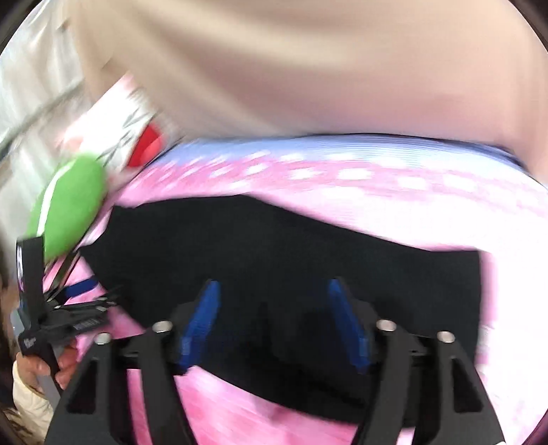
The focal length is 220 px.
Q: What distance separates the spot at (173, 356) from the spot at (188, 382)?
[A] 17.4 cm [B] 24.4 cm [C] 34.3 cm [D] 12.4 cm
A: [D] 12.4 cm
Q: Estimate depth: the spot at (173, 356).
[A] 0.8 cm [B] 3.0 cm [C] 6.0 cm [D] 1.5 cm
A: [C] 6.0 cm
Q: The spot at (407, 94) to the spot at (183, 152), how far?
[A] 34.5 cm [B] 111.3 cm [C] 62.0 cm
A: [C] 62.0 cm
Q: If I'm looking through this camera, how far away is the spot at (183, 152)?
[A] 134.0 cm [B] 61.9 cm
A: [B] 61.9 cm
